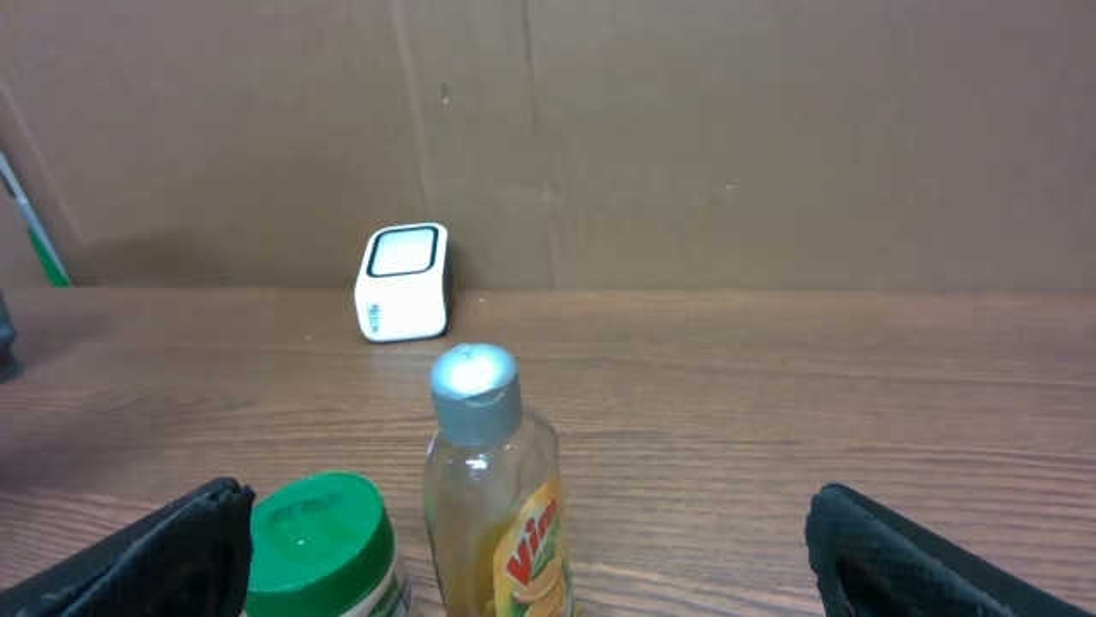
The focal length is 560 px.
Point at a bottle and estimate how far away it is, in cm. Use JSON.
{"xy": [492, 496], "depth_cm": 19.2}
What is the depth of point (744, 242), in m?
0.583
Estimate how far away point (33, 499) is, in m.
0.401
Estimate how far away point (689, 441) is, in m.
0.388
